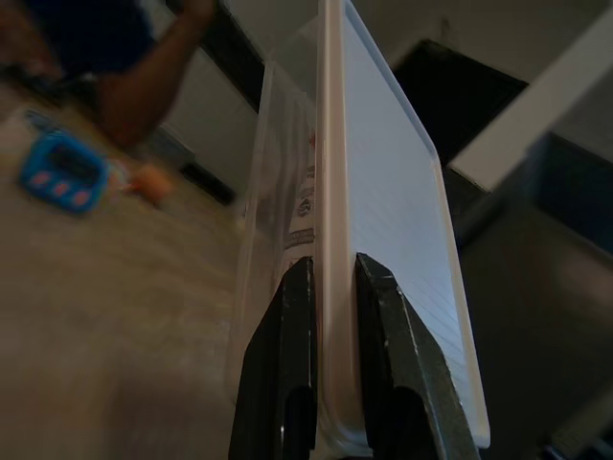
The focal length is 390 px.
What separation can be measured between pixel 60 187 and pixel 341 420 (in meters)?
0.339

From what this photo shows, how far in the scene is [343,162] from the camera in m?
0.129

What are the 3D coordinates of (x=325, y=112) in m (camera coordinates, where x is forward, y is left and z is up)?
(0.143, -0.005, 0.042)

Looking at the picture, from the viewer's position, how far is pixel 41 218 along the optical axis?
0.306m

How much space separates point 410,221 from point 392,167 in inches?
1.13

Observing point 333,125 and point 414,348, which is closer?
point 414,348

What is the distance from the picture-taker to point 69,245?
0.310 meters

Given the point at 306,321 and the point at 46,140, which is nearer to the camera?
the point at 306,321

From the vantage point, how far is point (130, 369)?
0.839ft

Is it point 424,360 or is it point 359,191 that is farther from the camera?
point 359,191

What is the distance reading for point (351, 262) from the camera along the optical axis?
10.2 cm

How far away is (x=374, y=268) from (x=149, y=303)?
0.975ft

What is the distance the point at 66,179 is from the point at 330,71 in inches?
11.08

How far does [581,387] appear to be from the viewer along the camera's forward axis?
940 millimetres

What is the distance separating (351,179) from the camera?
0.149 metres

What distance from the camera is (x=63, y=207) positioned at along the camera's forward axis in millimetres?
339

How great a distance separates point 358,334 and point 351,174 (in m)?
0.076

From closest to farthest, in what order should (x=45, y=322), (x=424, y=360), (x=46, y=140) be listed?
(x=424, y=360), (x=45, y=322), (x=46, y=140)

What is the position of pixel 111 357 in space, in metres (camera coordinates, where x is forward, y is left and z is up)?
(0.250, 0.130, -0.084)

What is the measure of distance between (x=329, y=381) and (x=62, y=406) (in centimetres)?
17.9

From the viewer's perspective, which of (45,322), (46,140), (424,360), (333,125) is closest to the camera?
(424,360)

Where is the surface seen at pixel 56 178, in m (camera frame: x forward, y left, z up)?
(0.325, 0.215, 0.042)

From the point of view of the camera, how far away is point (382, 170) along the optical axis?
0.595 ft
